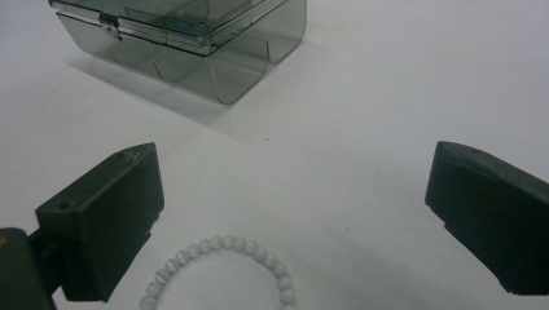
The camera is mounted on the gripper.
Find the box and give the pixel.
(187, 39)
From the camera, how far is the point at (108, 218)? Roughly is fine.
6 centimeters
